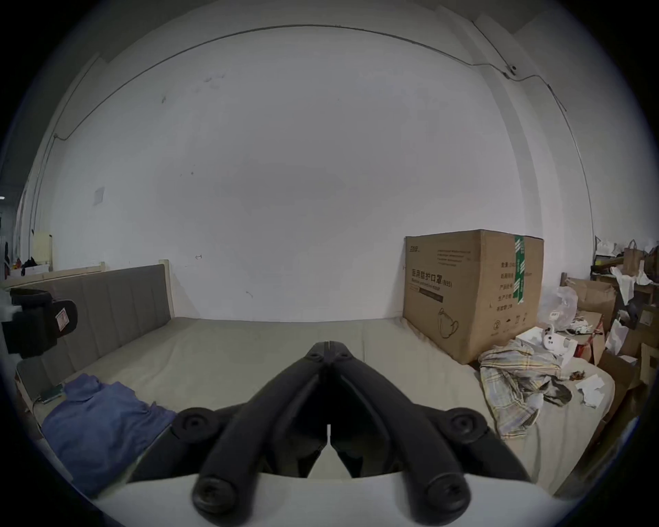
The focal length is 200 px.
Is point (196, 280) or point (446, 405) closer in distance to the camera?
point (446, 405)

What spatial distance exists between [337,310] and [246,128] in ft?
4.191

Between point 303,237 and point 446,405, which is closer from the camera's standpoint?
point 446,405

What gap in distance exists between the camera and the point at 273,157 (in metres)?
1.009

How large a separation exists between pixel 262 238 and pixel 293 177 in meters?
0.390

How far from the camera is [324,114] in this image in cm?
100.9

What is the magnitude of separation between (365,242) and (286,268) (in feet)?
1.542

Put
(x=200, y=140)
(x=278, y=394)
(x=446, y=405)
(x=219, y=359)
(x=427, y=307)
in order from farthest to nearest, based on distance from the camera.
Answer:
(x=200, y=140) > (x=427, y=307) > (x=219, y=359) > (x=446, y=405) > (x=278, y=394)

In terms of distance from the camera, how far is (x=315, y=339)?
2.789 feet

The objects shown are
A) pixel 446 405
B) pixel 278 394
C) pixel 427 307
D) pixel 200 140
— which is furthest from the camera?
pixel 200 140

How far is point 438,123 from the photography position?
1.055 meters

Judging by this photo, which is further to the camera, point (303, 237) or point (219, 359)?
point (303, 237)

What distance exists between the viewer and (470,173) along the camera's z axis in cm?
110.4

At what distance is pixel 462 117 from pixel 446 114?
20.1 centimetres

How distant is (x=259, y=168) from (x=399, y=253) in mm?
969

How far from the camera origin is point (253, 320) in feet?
3.500

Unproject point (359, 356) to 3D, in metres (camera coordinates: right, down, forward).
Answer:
(0.118, 0.358, 0.693)

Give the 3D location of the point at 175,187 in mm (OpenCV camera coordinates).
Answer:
(-1004, -500, 952)

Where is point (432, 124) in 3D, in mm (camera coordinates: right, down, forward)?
(751, -1016, 1055)

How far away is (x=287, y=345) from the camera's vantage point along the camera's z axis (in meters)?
0.782

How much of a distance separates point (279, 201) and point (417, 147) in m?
0.970

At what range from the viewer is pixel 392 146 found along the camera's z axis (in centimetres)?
105.6

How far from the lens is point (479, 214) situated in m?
1.135
